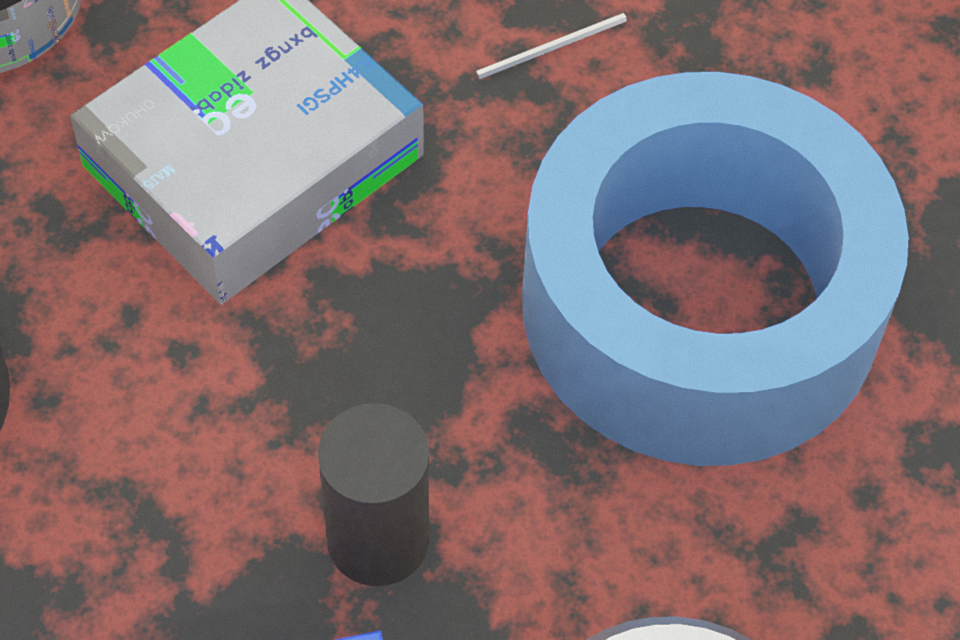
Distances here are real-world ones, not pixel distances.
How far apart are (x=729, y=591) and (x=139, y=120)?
0.780 feet

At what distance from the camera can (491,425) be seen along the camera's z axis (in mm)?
655

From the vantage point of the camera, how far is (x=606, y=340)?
24.26 inches

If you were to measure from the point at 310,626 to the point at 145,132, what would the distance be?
16.8cm

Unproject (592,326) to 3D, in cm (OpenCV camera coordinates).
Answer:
(3.3, 0.2, 61.9)

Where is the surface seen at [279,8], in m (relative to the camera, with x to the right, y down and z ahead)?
(-0.066, -0.103, 0.697)

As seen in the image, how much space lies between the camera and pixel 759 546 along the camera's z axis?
25.07 inches

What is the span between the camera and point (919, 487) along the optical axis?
2.125ft

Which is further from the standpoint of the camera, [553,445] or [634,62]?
[634,62]

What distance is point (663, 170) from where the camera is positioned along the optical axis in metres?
0.675

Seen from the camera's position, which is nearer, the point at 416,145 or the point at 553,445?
the point at 553,445

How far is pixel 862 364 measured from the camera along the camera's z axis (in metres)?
0.637

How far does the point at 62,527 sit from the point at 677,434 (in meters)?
0.187

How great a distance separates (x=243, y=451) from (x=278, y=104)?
4.48 inches

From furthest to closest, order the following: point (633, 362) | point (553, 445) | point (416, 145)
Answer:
point (416, 145)
point (553, 445)
point (633, 362)

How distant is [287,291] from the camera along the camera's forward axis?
0.678m

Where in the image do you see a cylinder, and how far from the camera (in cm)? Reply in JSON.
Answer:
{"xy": [375, 493], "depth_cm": 57.9}

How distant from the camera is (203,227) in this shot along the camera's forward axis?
654 millimetres
